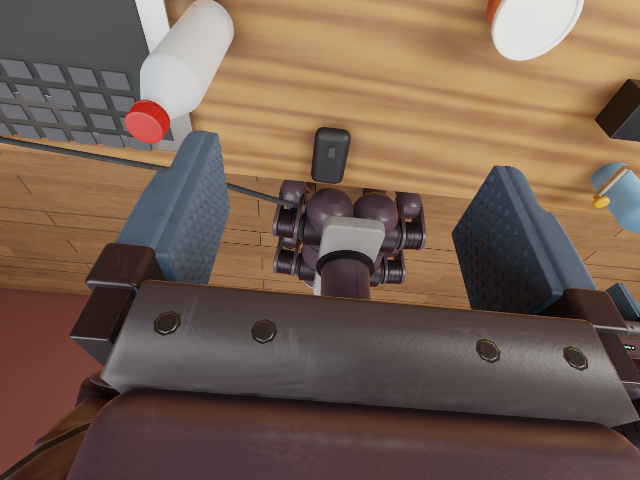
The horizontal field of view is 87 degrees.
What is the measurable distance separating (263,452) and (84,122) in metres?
0.651

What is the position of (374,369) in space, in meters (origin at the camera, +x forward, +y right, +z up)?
(0.060, 0.010, -0.023)

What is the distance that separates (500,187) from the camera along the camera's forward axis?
112 millimetres

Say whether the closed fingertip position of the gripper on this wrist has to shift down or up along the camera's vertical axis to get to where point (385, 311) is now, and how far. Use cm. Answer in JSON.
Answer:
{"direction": "down", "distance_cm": 3.4}

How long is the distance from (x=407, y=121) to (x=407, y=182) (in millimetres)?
130

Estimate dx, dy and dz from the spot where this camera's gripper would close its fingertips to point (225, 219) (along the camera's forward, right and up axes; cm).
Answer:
(0.5, -4.9, -1.1)

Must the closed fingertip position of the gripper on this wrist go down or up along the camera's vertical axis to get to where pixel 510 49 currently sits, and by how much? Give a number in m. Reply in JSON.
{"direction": "up", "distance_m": 0.205}

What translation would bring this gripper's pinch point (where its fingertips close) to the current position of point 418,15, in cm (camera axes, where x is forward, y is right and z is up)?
(29.5, 11.3, 26.4)

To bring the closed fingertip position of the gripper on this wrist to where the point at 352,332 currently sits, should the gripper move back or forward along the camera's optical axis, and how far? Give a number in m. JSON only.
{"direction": "back", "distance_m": 0.065}

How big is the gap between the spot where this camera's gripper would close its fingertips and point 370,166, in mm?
503

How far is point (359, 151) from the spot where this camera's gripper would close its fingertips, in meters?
0.482

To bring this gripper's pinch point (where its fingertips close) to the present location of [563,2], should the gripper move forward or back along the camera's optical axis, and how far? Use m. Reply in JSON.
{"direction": "forward", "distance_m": 0.229}

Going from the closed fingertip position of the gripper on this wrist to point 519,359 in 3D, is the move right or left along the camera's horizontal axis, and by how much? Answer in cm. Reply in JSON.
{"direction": "right", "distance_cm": 2.7}

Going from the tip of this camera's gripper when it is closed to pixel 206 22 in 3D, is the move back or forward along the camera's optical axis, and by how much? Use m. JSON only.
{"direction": "forward", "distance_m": 0.251}

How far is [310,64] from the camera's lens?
476 millimetres

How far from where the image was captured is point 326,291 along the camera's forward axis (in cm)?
101.8

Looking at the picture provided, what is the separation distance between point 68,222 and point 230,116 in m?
1.931

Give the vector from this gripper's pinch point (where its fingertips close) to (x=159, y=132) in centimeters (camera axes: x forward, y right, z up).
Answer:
(16.5, -15.2, 7.5)

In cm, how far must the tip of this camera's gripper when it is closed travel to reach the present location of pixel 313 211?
91.0

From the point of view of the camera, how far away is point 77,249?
2.162 m
